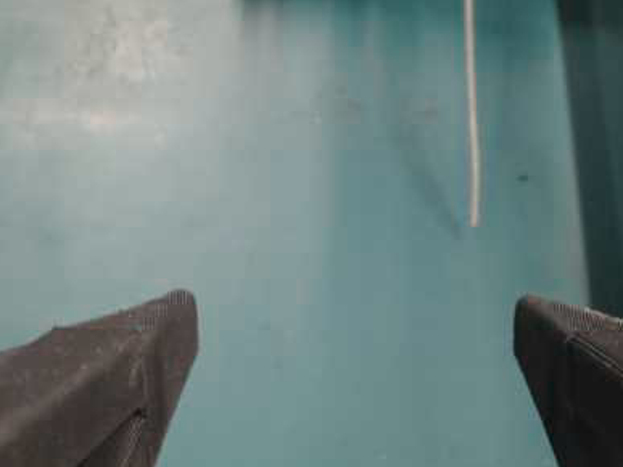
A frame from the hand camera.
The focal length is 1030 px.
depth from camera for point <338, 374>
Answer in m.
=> 0.319 m
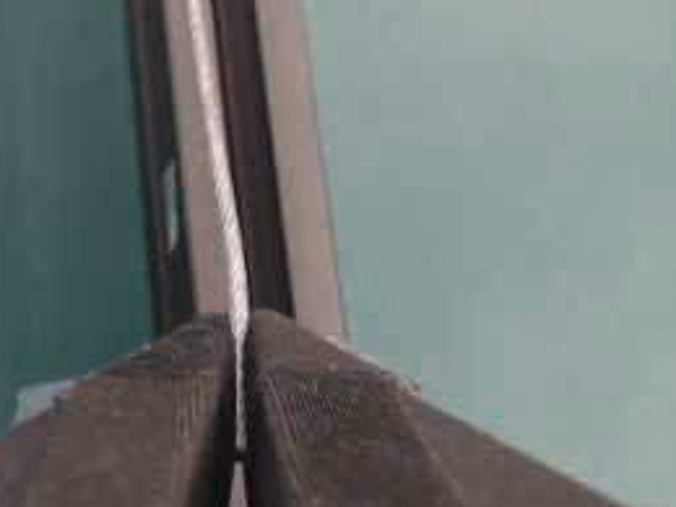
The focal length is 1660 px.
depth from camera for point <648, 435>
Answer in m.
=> 0.130 m
